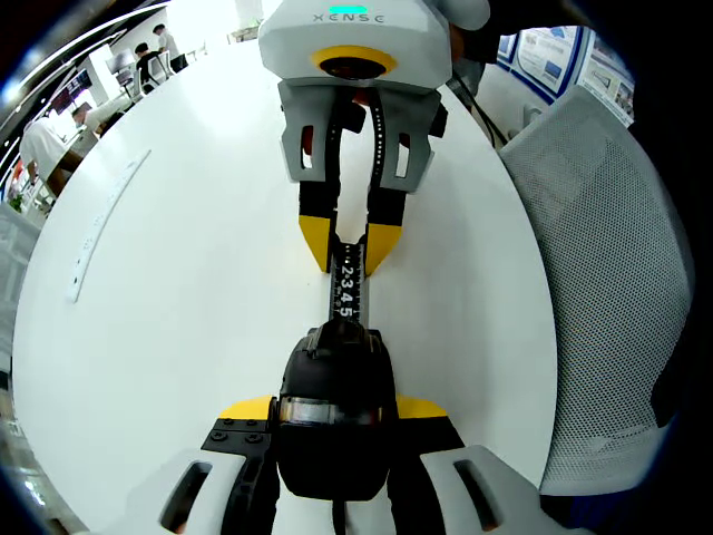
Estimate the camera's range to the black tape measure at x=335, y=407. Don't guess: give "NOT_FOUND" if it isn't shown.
About 70 mm.
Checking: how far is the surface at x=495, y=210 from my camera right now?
Maybe 204 mm.
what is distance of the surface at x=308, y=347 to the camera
92 mm or so.
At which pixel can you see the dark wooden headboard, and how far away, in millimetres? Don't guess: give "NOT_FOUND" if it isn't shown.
NOT_FOUND
